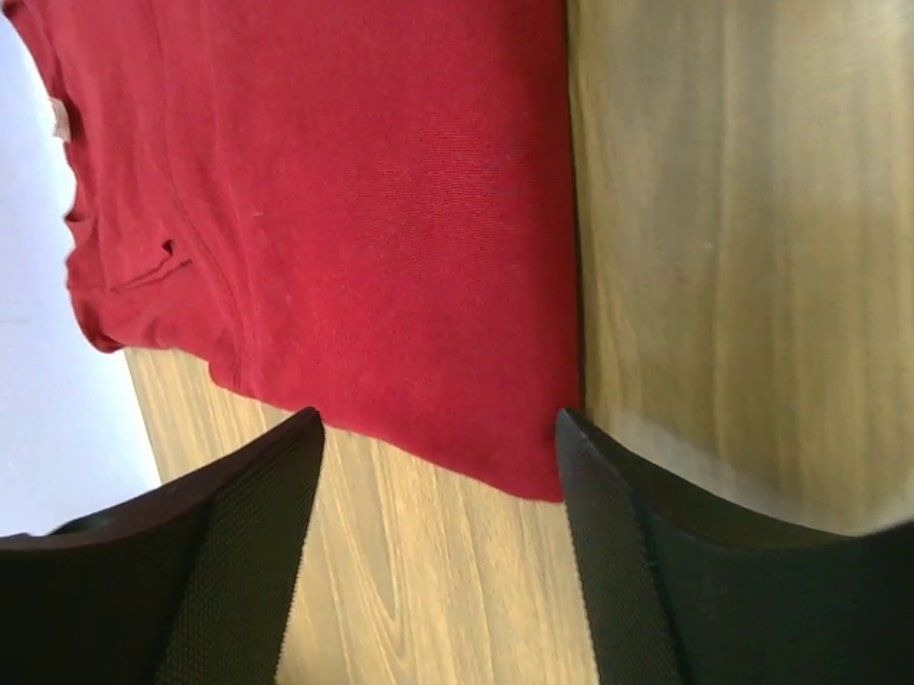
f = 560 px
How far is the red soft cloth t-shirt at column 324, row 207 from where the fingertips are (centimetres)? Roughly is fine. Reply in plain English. Right now, the red soft cloth t-shirt at column 324, row 207 is 9 cm from the gripper tips.
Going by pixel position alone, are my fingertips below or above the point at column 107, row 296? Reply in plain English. In the image, the fingertips are below the point at column 107, row 296.
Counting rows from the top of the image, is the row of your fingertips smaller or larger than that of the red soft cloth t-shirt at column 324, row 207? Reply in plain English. The row number is larger for the fingertips.
